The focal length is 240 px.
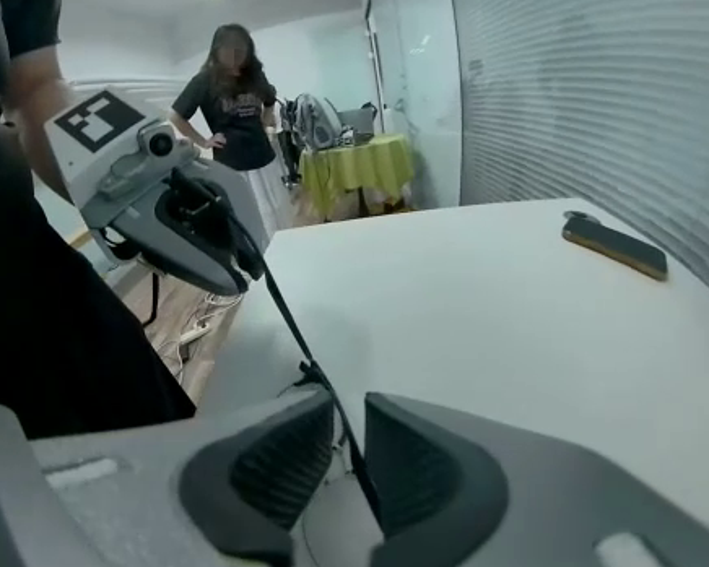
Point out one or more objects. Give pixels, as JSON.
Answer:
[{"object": "dark phone", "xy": [615, 246]}]

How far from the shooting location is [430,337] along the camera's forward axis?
0.201m

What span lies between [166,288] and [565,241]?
8.365 ft

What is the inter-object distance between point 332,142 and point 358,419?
1.851 metres

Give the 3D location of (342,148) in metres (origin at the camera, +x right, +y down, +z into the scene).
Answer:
(-0.078, -0.921, 1.536)

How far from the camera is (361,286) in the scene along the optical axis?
0.267 meters

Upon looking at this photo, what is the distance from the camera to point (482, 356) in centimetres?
17.7

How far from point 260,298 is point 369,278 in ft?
0.419

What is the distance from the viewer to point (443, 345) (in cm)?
19.2

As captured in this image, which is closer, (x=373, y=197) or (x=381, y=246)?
(x=381, y=246)

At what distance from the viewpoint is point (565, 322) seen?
0.184 meters

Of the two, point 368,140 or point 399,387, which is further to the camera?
point 368,140

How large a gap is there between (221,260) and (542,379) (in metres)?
0.235

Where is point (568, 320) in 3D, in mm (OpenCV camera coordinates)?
(195, 36, 184)

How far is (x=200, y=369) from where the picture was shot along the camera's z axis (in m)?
1.138

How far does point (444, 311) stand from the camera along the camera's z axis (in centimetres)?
22.1

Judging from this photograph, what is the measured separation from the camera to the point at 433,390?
0.162 metres

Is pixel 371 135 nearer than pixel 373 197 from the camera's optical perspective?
Yes
